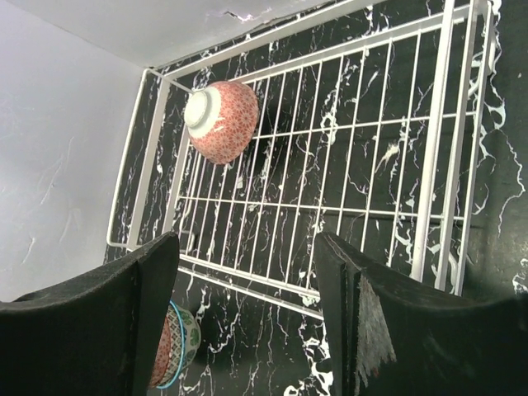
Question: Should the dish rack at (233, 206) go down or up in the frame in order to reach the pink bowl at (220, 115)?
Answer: Up

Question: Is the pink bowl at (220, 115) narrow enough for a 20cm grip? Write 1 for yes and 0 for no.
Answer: 1

